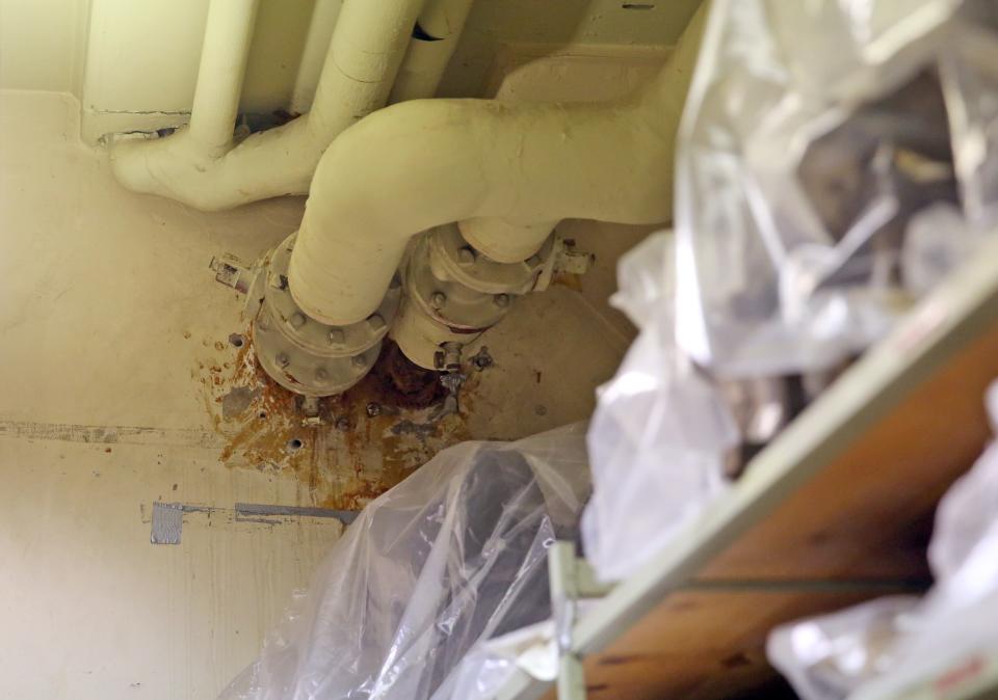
> Which one is deeper in the image, the plastic wrapped object at <651, 430> or the curved pipe elbow at <464, 184>?
the curved pipe elbow
